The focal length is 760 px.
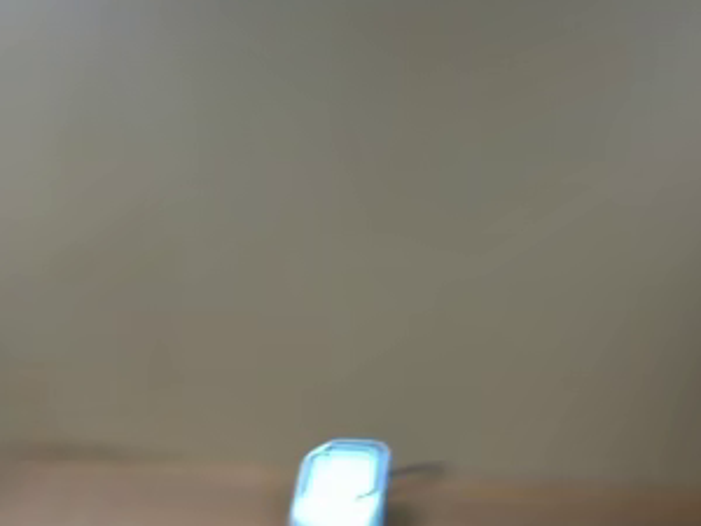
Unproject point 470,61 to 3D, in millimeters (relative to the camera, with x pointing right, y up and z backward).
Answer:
(137, 229, -876)

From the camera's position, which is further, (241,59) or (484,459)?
(484,459)

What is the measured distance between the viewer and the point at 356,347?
3.300 ft

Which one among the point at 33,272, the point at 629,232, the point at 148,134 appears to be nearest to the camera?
the point at 629,232

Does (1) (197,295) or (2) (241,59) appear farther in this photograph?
(1) (197,295)

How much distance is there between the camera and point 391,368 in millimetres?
1006

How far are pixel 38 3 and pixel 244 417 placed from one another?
0.610 m

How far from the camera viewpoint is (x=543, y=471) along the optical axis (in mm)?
1008

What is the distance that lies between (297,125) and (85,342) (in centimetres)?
45.2

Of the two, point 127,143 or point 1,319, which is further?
point 1,319

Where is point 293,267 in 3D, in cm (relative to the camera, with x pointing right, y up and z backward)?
(-7.5, -0.6, -98.9)

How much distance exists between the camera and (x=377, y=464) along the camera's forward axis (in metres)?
0.924

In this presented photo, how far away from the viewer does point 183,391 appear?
107.5 cm

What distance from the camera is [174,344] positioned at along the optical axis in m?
1.055

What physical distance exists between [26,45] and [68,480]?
0.605 meters

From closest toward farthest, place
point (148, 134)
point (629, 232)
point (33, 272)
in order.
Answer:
point (629, 232), point (148, 134), point (33, 272)

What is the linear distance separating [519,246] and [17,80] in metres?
0.681

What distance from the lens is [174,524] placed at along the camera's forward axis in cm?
95.2

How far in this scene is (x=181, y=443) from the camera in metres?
1.099

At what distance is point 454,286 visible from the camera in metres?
0.958

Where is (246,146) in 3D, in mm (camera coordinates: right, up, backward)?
(-131, 146, -952)

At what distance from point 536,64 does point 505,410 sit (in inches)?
17.13

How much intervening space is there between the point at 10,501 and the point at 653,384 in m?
0.870
